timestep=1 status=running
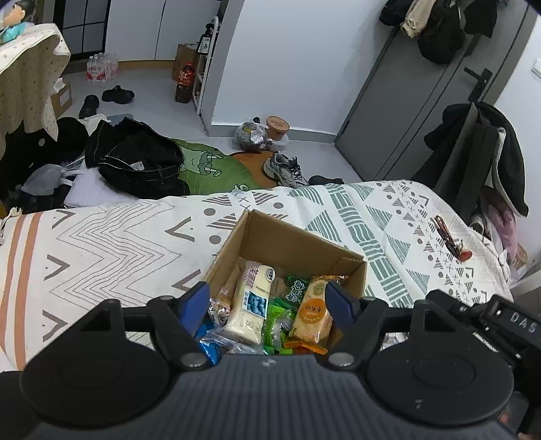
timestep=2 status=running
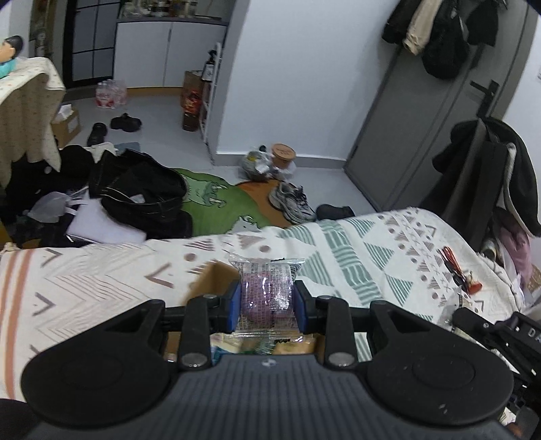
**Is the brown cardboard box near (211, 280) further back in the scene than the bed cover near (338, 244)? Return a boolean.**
False

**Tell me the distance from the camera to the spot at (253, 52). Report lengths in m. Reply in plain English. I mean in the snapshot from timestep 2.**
The camera's distance to the spot at (253, 52) comes out to 0.957 metres.

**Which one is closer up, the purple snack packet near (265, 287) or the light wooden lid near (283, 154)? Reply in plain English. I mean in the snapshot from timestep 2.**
Of the two, the purple snack packet near (265, 287) and the light wooden lid near (283, 154), the one nearest the camera is the purple snack packet.

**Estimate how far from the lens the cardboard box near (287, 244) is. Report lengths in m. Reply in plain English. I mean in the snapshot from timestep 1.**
Measured from the camera, the cardboard box near (287, 244) is 0.297 metres away.

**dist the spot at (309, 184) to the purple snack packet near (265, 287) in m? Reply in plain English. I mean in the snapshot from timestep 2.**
The spot at (309, 184) and the purple snack packet near (265, 287) are 1.361 metres apart.

